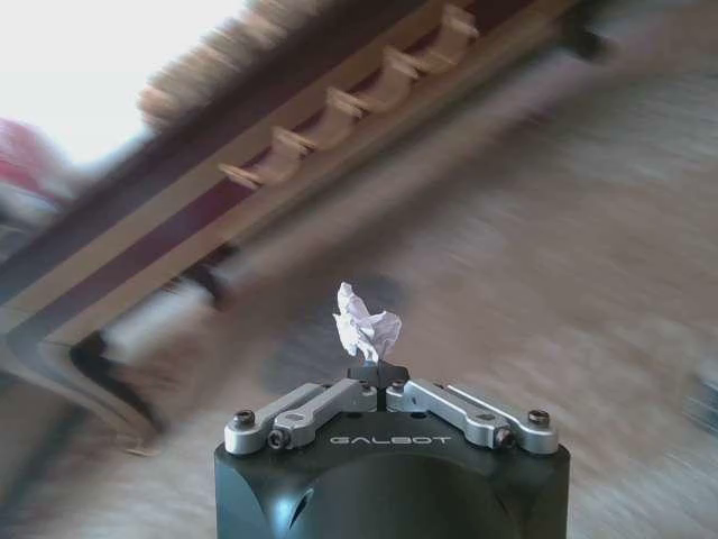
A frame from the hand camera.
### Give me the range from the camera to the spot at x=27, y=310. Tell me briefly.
It's roughly 74.5 centimeters from the lens.

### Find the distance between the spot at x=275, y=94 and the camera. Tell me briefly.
The spot at x=275, y=94 sits about 63.5 centimeters away.

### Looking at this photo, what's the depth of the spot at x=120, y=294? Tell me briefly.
It's roughly 77.5 centimeters from the lens.

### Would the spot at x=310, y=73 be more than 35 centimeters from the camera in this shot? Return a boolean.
true

